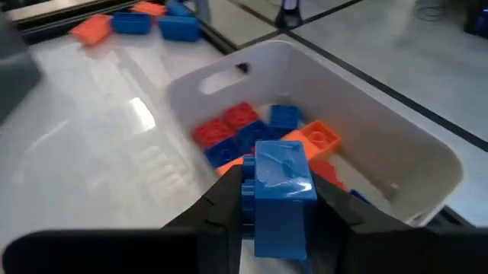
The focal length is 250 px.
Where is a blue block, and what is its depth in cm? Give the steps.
Location: (130, 23)
Edge pixels: (110, 23), (151, 23)
Apparent span = 151 - 110 = 41 px
True span ≈ 6.9 cm
Distance = focal length · true span / apparent span = 250 · 6.9 / 41 = 42.1 cm
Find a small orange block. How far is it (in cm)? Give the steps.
Location: (321, 135)
Edge pixels: (311, 123), (333, 150)
Apparent span = √((333 - 311)² + (150 - 123)²) = 35 px
True span ≈ 3.4 cm
Distance = focal length · true span / apparent span = 250 · 3.4 / 35 = 24.3 cm
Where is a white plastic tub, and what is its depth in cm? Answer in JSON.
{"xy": [393, 163], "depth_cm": 20.0}
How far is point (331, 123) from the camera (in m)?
0.240
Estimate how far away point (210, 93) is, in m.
0.246
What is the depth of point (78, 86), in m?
0.353
